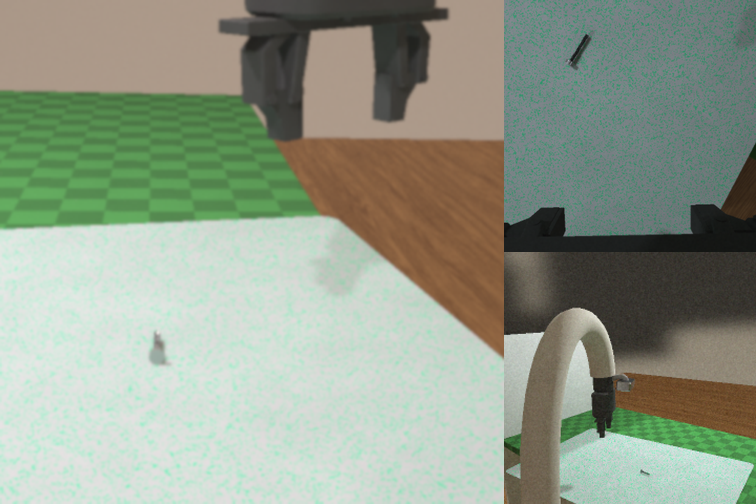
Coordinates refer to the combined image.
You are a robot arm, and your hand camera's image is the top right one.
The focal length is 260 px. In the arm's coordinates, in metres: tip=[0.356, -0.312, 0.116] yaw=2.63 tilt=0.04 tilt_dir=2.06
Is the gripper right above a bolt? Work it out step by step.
Bolt: at (577, 51)
Going straight down, the gripper lands at: (622, 148)
Gap right in the image ~ -0.041 m
Gap up in the image ~ 0.097 m
Image right, in the arm's axes = (cos(yaw), sin(yaw)) = (cos(2.63), sin(2.63)) = (-0.872, 0.490)
Image up, in the arm's axes = (-sin(yaw), cos(yaw)) = (-0.490, -0.872)
Move = gap right * image right + gap up * image up = -0.041 * (-0.872, 0.490) + 0.097 * (-0.490, -0.872) = (-0.012, -0.105) m
New position = tip + move = (0.356, -0.312) + (-0.012, -0.105) = (0.344, -0.417) m
Distance to move = sqrt((-0.012)**2 + (-0.105)**2) = 0.106 m
Lined up (within 0.02 m)? 0.106 >= 0.02, so no
